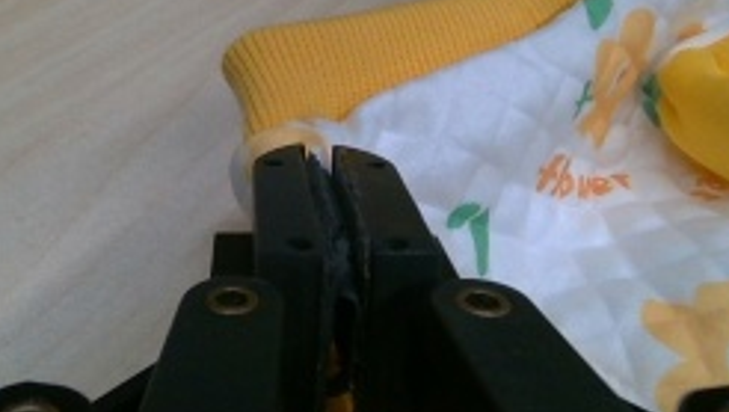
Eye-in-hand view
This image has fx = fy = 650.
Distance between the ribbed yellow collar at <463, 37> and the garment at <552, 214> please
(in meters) Somewhere around 0.043 meters.
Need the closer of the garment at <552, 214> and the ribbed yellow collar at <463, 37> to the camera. I'd say the ribbed yellow collar.
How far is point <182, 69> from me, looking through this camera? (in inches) About 6.5 inches from the camera.
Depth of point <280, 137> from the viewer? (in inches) Depth: 3.9 inches.
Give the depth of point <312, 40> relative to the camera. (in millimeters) Somewhere near 104 millimeters.
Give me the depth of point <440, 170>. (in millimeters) 110 millimeters or so.
